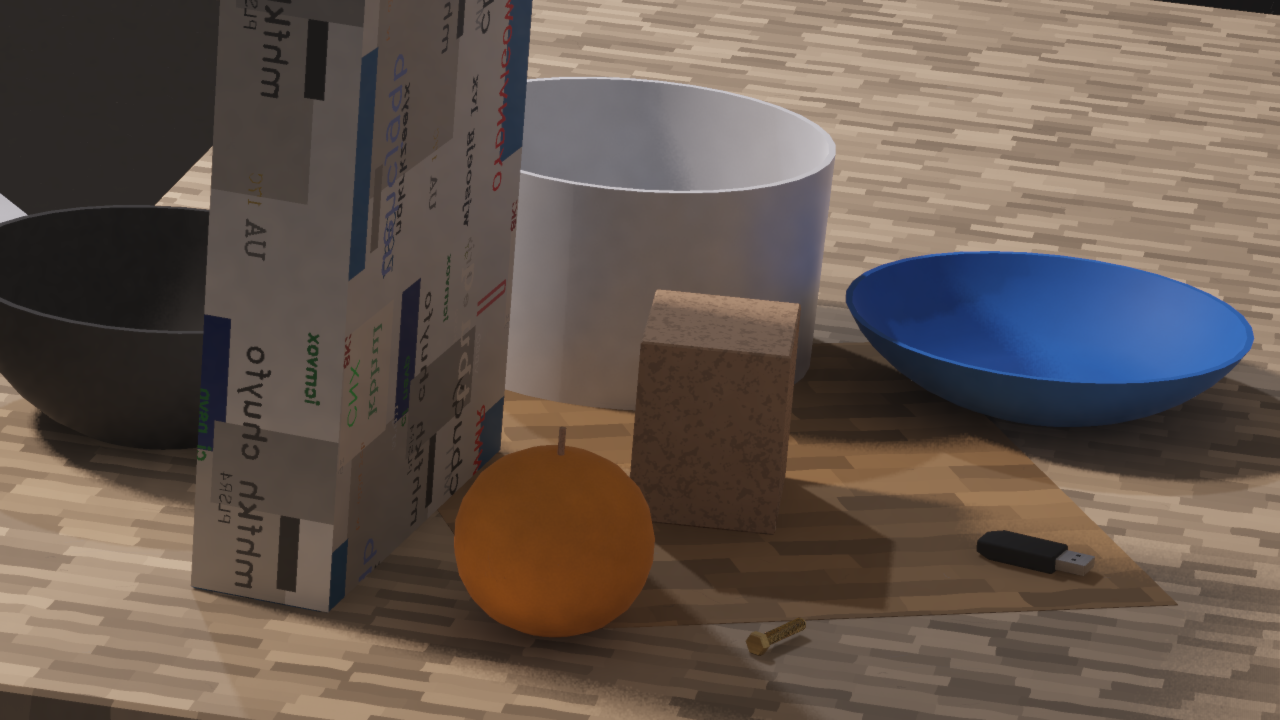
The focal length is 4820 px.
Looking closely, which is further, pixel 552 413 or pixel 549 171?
pixel 549 171

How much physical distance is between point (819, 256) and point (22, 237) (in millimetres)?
334

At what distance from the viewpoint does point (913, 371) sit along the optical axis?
198.8 cm

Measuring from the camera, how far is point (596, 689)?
170.4 cm

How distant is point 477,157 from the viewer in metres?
1.832

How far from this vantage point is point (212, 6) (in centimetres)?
538.0

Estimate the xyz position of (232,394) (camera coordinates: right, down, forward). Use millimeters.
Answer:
(-147, 12, 1736)

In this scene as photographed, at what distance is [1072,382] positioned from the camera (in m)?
1.951

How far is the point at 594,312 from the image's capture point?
1972mm

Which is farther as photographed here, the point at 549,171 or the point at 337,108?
the point at 549,171

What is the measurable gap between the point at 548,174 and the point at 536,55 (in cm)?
39.0

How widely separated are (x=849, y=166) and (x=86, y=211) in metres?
0.498

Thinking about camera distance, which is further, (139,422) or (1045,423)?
(1045,423)

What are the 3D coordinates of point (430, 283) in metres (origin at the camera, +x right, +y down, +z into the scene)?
(-0.078, -0.029, 1.802)

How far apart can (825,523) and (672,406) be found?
0.081 m

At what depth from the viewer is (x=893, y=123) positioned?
7.961ft

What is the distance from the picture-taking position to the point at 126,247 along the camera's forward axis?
6.511 ft
